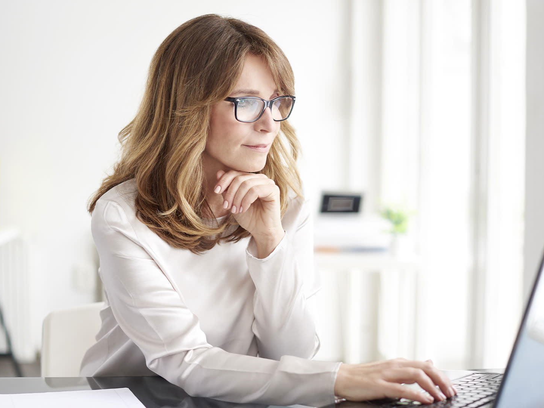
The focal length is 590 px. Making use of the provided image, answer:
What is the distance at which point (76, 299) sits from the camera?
333 centimetres

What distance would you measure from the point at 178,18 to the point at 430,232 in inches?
70.7

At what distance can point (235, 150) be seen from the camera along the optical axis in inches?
48.6

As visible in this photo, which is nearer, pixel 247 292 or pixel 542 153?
pixel 247 292

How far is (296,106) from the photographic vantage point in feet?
10.9

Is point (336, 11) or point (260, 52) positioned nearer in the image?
point (260, 52)

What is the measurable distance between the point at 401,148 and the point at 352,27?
2.37ft

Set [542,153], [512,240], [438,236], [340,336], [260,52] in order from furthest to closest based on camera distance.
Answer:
[340,336]
[438,236]
[512,240]
[542,153]
[260,52]

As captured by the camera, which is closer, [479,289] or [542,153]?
[542,153]

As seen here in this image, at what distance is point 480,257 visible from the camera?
2545 mm

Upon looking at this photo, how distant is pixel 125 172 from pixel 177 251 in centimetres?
22

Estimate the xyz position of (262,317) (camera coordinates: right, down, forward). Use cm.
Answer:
(-2, 24, 123)

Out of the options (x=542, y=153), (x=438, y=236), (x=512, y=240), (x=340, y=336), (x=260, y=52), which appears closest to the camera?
(x=260, y=52)

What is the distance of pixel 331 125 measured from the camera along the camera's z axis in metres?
3.37

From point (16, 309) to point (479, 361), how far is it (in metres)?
2.38

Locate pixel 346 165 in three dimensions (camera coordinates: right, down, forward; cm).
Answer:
(43, -22, 339)

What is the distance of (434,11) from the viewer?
112 inches

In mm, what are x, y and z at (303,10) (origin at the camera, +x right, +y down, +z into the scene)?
(178, -1085, 3320)

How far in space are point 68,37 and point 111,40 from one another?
9.2 inches

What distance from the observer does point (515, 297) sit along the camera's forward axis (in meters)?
2.39

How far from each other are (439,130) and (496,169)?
0.44m

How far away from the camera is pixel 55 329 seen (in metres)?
1.37

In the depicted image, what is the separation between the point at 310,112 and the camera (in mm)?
3349
